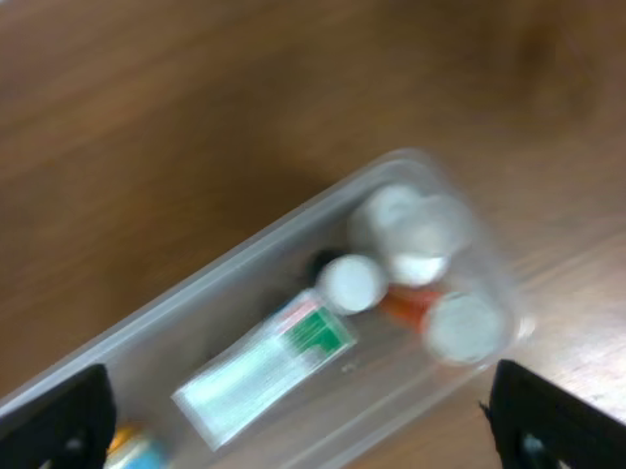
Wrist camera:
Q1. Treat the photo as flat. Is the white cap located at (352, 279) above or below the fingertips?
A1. Above.

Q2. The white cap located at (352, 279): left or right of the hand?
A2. Right.

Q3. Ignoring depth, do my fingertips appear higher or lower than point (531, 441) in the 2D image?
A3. Higher.

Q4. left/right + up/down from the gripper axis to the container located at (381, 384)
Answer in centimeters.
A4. Right by 6.0 centimeters, down by 18.1 centimeters.

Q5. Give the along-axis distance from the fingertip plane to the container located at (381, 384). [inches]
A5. 7.0 inches.

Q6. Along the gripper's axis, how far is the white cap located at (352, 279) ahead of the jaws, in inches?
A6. 4.7 inches.

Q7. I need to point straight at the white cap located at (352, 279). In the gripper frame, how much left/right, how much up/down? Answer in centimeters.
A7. Right by 2.5 centimeters, down by 4.7 centimeters.

